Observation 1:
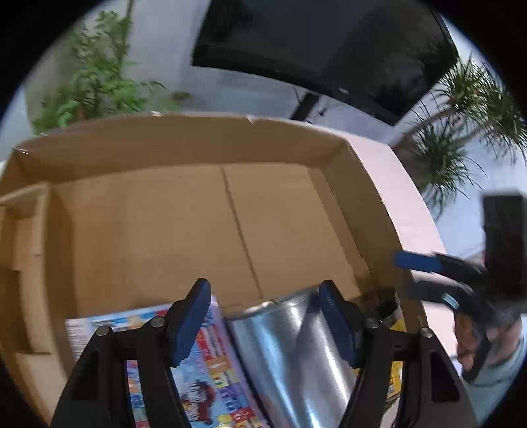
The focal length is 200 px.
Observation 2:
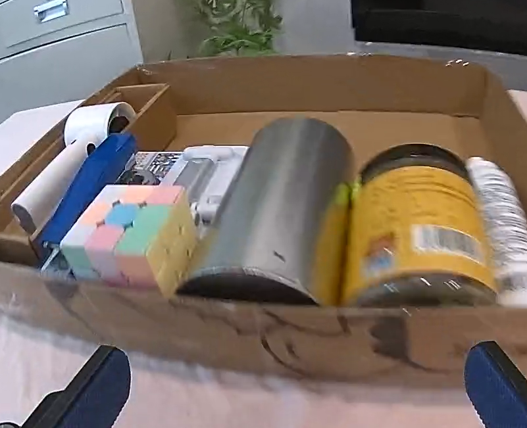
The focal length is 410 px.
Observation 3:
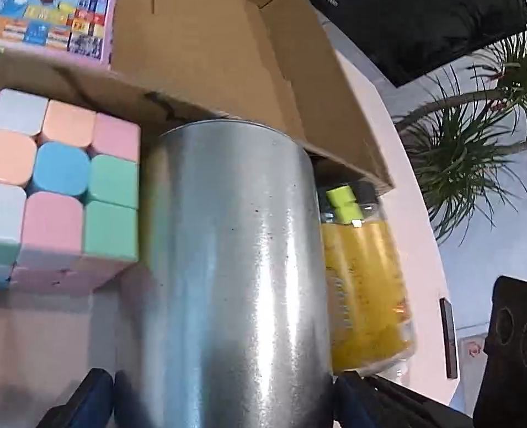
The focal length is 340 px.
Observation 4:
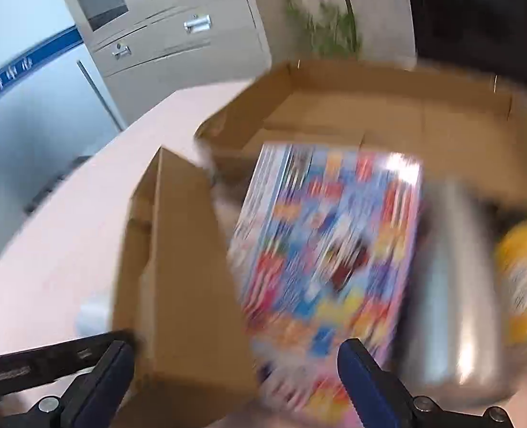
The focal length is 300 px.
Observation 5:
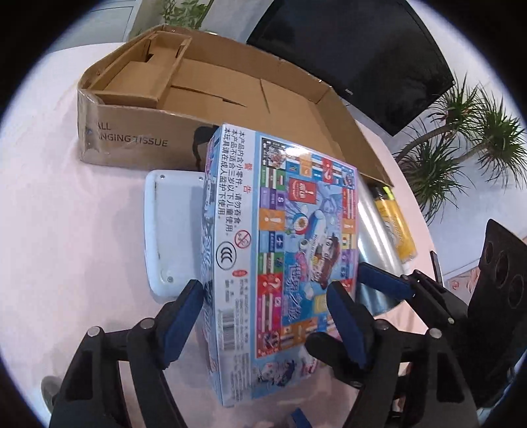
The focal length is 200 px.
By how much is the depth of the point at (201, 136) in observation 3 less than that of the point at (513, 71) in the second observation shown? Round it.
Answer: 71 centimetres
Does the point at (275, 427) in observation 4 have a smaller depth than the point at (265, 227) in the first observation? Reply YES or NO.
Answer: YES
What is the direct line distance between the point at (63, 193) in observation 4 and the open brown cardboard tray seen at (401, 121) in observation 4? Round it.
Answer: About 62 centimetres
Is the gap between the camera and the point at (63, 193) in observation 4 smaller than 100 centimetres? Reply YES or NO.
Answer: YES
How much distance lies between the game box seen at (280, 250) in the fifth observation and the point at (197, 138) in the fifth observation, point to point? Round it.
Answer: About 13 centimetres
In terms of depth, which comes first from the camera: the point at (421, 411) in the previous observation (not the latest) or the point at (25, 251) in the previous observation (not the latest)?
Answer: The point at (421, 411) in the previous observation (not the latest)
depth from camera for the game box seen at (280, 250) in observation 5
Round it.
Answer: About 12 centimetres
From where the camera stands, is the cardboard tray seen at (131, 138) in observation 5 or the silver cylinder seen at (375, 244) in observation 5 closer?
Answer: The cardboard tray
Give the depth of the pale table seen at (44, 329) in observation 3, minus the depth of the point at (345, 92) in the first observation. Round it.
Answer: -50 centimetres
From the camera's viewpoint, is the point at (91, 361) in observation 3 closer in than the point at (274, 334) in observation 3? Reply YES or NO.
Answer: NO
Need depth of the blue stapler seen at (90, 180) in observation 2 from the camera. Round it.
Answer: About 29 centimetres
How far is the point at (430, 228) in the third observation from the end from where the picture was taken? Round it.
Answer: About 75 centimetres
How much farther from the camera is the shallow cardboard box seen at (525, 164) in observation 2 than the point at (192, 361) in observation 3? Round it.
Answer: 19 centimetres
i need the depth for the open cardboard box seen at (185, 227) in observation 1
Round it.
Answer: About 22 centimetres
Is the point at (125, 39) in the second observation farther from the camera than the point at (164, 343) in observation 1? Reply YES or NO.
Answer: YES
